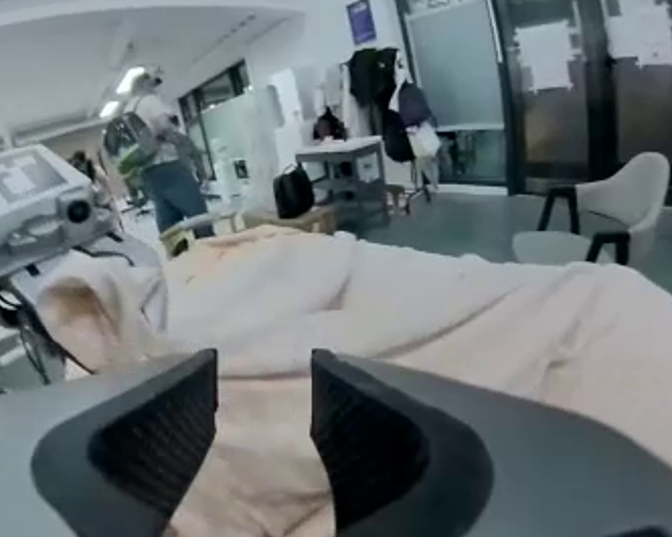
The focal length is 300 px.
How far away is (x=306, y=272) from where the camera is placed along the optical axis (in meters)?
0.636

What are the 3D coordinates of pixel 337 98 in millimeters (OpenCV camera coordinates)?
(71, -1729, 2868)

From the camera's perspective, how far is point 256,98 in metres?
3.412

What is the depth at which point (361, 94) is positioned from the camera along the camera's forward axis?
2587mm

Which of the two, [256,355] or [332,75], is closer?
[256,355]

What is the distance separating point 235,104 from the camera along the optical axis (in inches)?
145.16

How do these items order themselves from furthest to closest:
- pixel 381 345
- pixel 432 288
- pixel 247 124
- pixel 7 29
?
pixel 247 124 > pixel 7 29 > pixel 432 288 > pixel 381 345

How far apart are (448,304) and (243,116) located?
4.110m

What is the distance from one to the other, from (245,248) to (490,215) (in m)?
2.386

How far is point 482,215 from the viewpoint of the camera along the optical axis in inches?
101.59

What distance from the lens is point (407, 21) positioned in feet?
8.429

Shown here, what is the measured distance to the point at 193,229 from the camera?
131.7cm

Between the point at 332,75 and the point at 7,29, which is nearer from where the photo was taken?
the point at 7,29

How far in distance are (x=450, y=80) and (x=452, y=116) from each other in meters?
0.366

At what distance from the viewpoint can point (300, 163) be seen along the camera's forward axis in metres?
2.619

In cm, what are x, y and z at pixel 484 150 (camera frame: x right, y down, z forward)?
(153.5, -110.3, 289.7)

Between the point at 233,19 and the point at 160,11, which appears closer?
the point at 160,11

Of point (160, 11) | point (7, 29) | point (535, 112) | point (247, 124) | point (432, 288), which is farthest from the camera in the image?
point (247, 124)

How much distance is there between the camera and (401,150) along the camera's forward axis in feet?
8.830

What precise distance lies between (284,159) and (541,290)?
3.563 m

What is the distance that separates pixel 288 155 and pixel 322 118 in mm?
663

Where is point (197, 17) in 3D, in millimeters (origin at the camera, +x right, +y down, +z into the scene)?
(-1348, -2615, 2290)

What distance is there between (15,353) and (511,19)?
4.740 m
